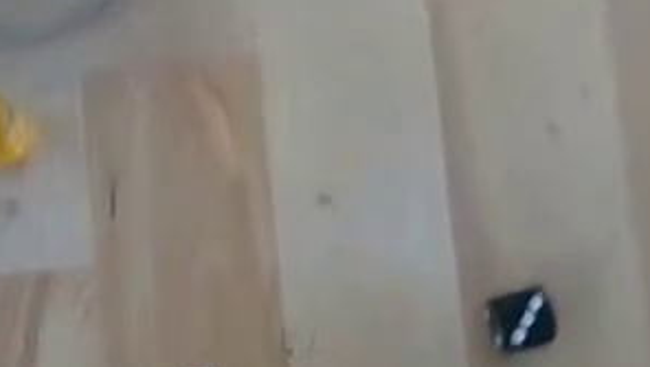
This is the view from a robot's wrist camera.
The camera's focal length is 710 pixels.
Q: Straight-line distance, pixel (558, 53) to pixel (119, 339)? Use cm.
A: 13.0
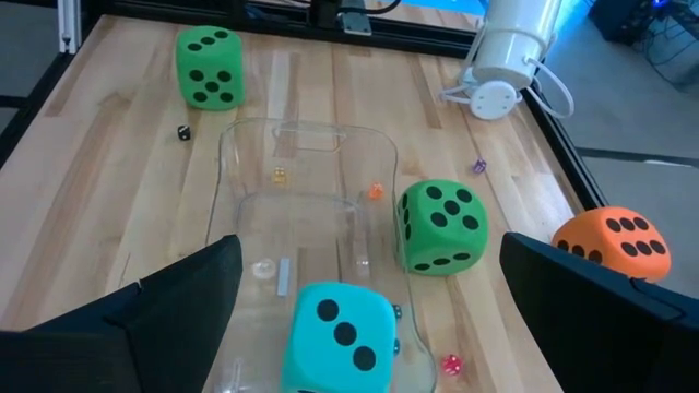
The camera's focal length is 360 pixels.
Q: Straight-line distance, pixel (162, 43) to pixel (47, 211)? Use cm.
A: 32.0
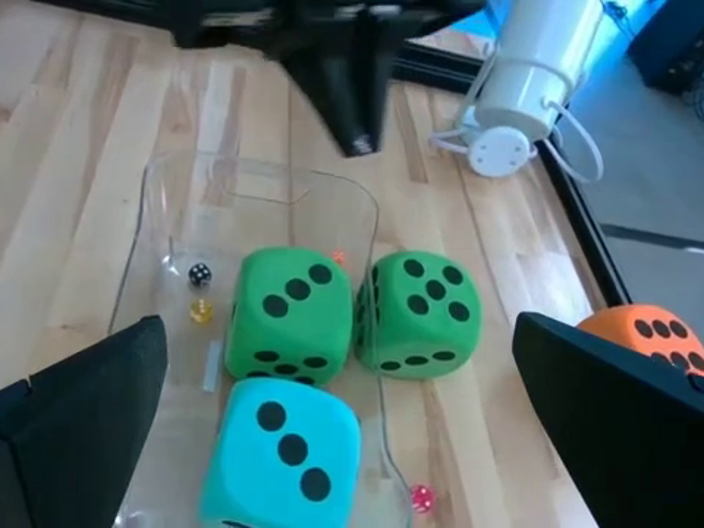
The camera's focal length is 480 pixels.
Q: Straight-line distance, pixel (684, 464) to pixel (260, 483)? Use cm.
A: 21.6
